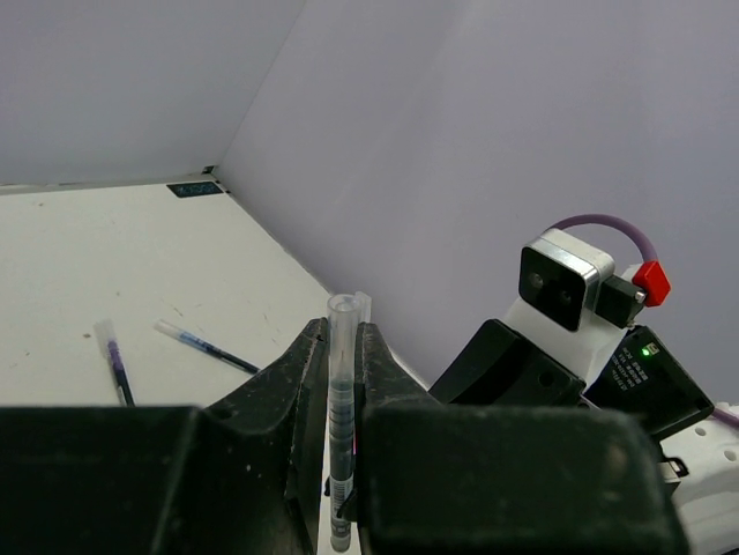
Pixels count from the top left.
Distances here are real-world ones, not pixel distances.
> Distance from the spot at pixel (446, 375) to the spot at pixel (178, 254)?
~50.2 centimetres.
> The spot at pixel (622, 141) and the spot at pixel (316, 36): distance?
~49.9 centimetres.
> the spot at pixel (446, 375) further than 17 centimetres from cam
Yes.
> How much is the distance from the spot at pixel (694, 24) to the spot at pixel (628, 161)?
~16.7 centimetres.
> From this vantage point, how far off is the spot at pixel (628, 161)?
~60.5 centimetres.
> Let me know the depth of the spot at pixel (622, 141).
~60.3 centimetres.
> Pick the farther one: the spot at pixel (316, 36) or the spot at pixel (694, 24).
The spot at pixel (316, 36).
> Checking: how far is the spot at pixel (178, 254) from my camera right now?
~63.1 centimetres.
